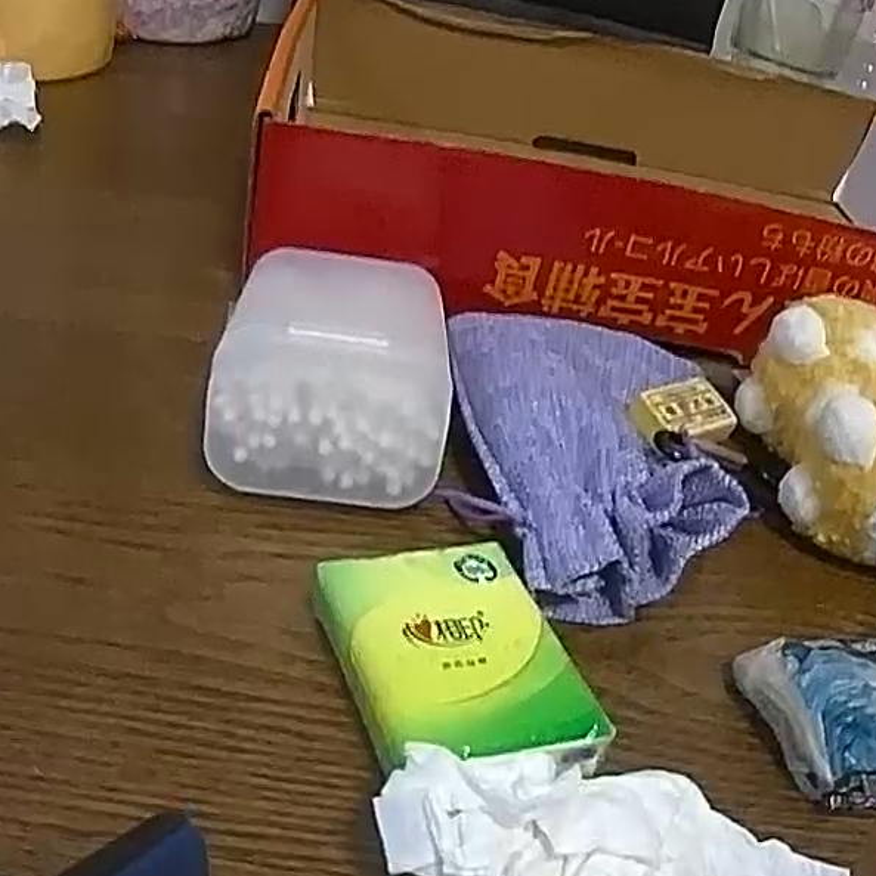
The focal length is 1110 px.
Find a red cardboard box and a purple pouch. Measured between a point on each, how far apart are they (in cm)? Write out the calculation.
Red cardboard box: pixel (656, 259), depth ~ 38.5 cm
Purple pouch: pixel (582, 466), depth ~ 30.4 cm
Offset in the image plane ~ 8.6 cm
Depth offset = 38.5 - 30.4 = 8.1 cm
Distance = sqrt(offset in the image plane**2 + depth offset**2) = sqrt(8.6**2 + 8.1**2) = 11.8 cm
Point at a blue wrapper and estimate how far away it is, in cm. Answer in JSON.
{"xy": [863, 717], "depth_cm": 26.4}
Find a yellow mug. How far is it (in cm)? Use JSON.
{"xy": [36, 0], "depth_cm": 48.7}
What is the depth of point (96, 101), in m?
0.513
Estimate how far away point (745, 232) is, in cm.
38.0
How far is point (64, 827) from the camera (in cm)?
20.8
